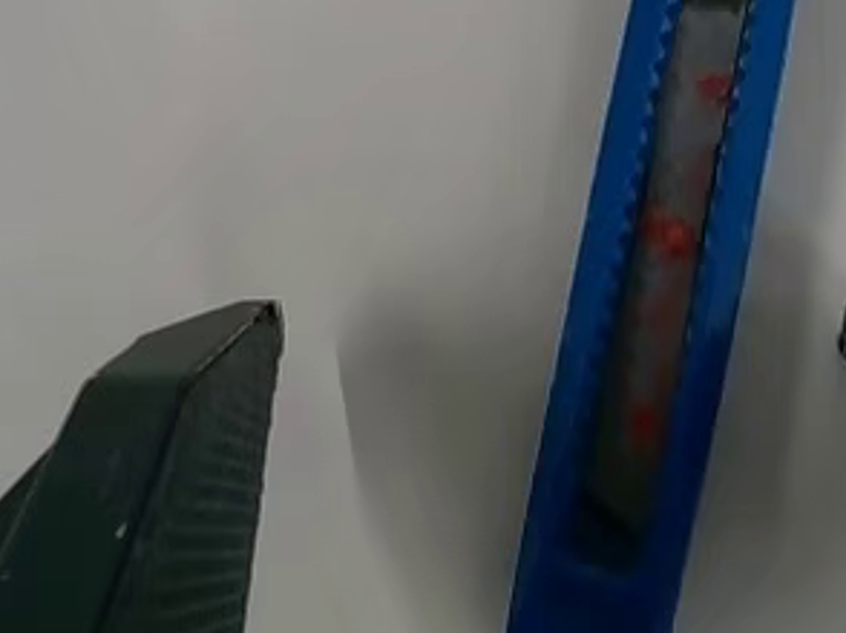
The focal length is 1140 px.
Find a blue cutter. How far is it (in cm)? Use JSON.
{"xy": [660, 269], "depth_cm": 10.5}
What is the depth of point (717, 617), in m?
0.110
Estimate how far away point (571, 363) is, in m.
0.107
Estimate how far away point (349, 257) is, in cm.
12.6
